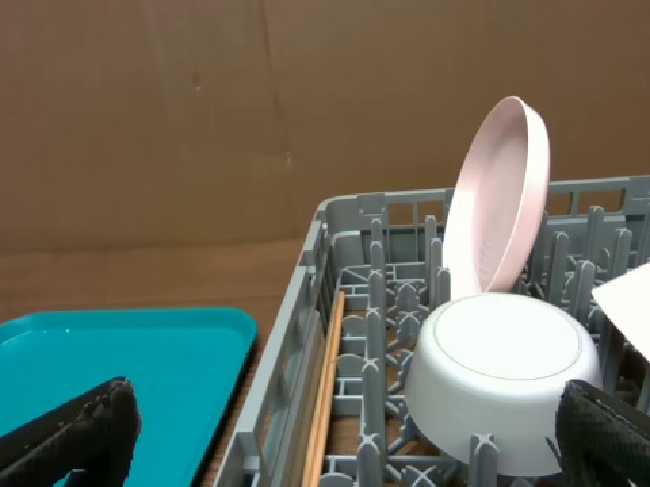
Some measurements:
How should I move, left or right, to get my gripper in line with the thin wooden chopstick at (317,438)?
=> left
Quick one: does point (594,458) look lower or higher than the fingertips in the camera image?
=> lower
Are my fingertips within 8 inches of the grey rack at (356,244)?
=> no
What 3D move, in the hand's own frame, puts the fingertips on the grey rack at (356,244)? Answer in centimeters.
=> 1.0 to the right, 13.3 down, 37.0 forward
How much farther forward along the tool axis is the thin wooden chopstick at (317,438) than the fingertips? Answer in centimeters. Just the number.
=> 13.2
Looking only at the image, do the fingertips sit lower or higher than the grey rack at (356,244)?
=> lower
